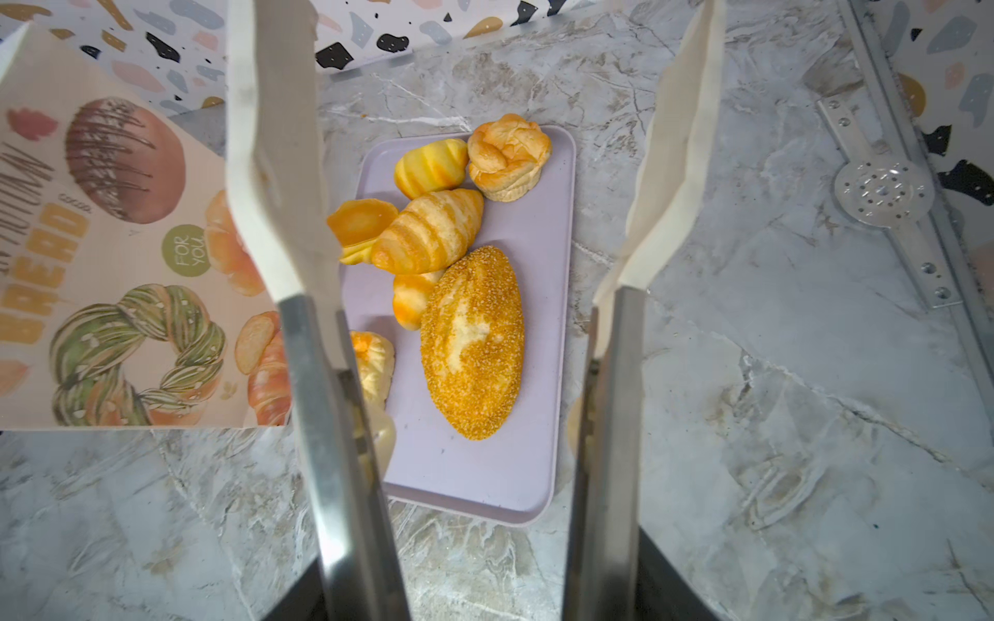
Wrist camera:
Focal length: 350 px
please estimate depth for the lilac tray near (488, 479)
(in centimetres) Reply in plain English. Looking through the camera, the lilac tray near (488, 479) is about 31.7 centimetres away.
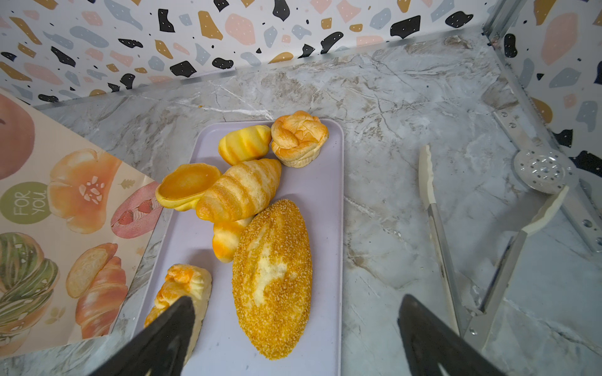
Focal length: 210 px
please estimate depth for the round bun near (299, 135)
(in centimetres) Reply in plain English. Looking through the camera, the round bun near (299, 135) is about 32.0 centimetres away.
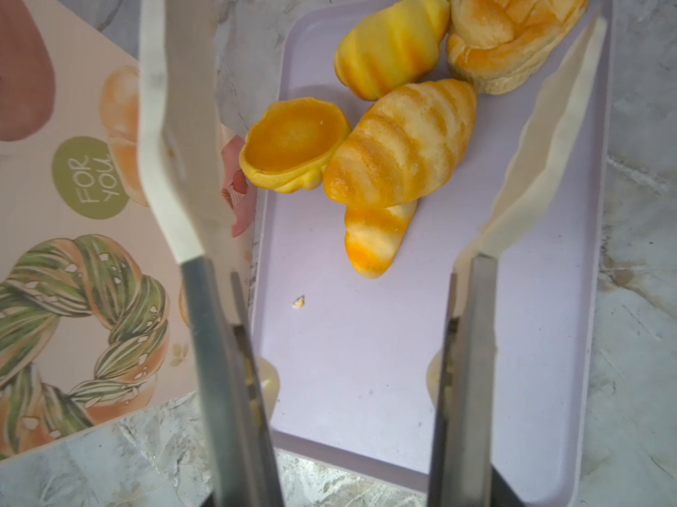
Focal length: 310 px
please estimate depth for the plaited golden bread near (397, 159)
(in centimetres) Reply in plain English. Looking through the camera, the plaited golden bread near (397, 159) is about 19.2 centimetres away.
